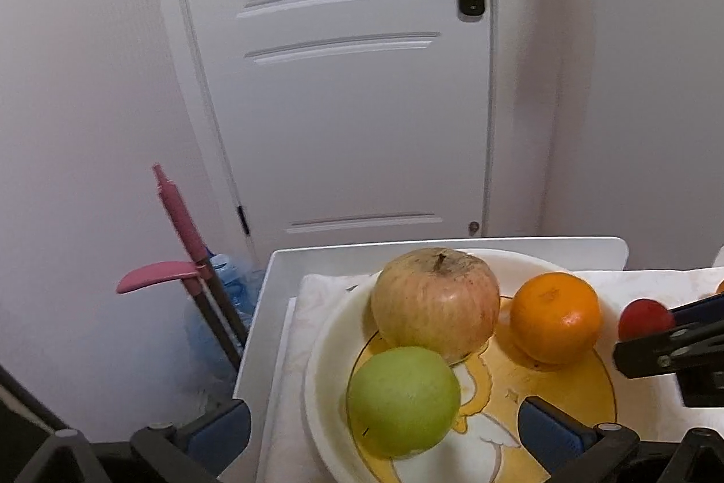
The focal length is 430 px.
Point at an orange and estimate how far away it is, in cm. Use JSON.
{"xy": [555, 318], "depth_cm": 23.0}
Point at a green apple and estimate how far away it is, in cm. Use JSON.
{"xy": [403, 402], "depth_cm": 19.2}
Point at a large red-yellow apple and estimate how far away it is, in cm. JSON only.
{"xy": [436, 304], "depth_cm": 21.7}
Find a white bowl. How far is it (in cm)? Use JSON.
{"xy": [333, 333], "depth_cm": 24.9}
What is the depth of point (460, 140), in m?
1.117
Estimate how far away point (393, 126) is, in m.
1.092
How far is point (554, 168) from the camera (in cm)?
113.1
